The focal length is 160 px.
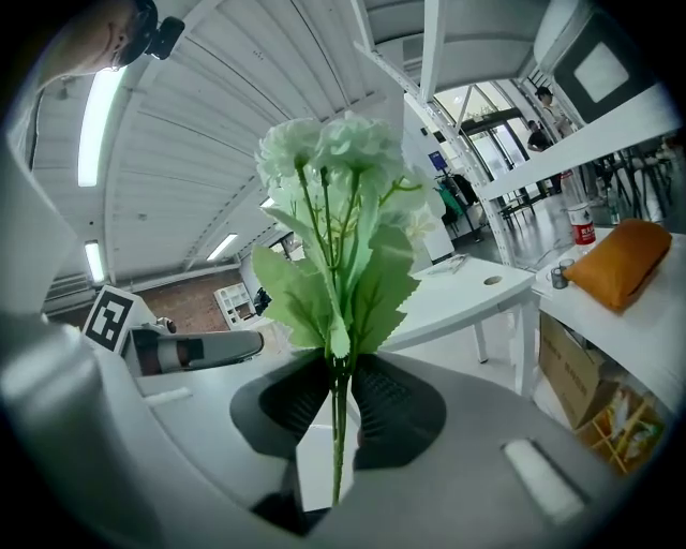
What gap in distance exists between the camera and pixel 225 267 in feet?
14.224

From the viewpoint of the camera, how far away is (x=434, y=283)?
2.060ft

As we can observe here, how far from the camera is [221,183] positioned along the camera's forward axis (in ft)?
6.534

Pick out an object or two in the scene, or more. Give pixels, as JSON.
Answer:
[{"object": "blooms", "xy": [327, 151]}, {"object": "stems", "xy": [338, 423]}]

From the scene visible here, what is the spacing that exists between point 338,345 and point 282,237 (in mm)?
4810

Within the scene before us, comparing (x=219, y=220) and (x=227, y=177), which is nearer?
(x=227, y=177)

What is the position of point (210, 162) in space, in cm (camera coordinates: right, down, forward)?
(-173.9, -138.4, 152.7)

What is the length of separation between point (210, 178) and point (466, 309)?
299.9 centimetres

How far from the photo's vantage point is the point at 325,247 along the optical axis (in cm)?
9.6

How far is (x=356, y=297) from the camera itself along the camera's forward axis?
95 mm

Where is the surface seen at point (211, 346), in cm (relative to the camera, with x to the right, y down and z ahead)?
(-12.6, 7.5, 12.1)

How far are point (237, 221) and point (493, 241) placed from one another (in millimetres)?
5146

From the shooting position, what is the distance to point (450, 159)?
10.048ft

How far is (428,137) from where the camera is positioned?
3.015 m

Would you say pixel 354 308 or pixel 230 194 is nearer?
pixel 354 308

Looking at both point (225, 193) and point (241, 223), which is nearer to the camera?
point (225, 193)

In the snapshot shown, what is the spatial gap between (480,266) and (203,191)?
3.250 metres

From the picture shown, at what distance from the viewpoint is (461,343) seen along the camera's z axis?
1.113 meters
